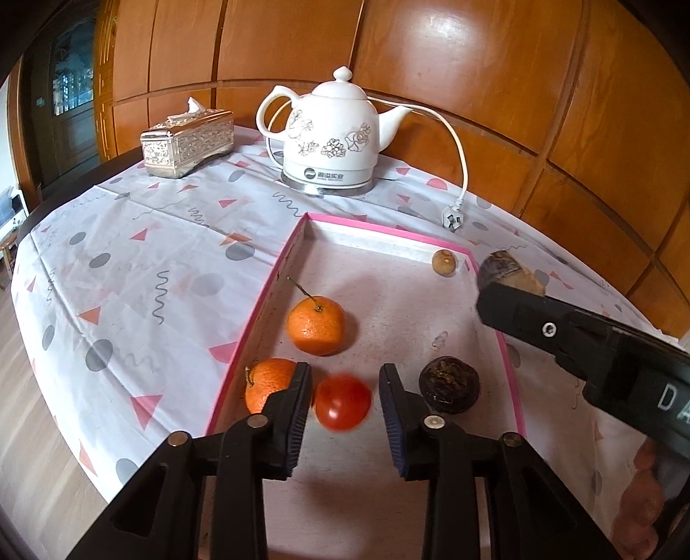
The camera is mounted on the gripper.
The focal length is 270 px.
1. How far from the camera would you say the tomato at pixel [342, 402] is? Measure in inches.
Somewhere near 5 in.
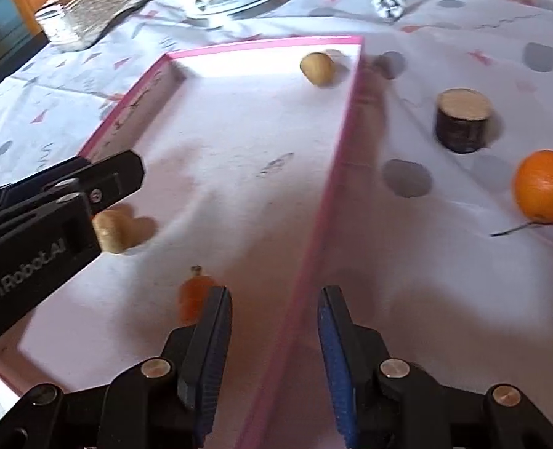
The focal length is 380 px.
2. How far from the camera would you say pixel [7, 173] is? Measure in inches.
Somewhere near 13 in.
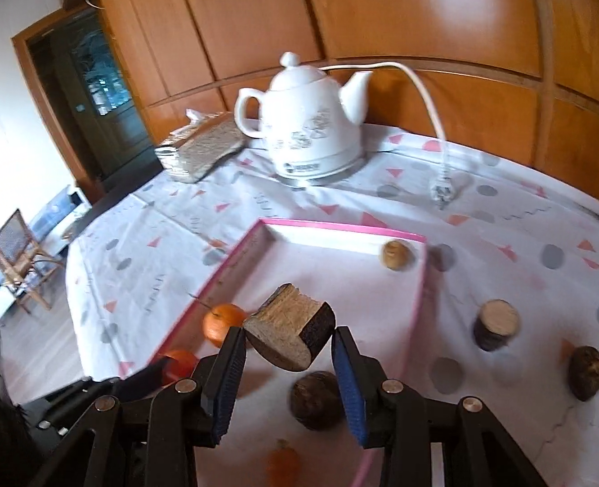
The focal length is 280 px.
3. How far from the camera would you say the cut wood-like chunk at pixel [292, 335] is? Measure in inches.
Somewhere near 4 in.
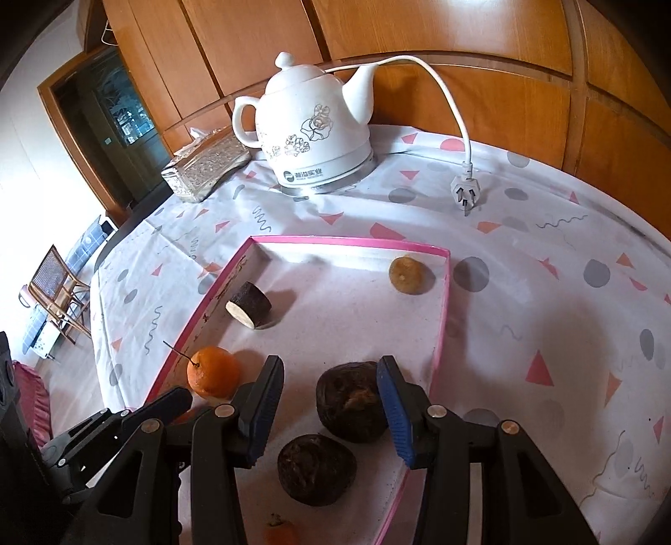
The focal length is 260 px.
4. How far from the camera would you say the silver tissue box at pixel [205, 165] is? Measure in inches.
Somewhere near 17 in.
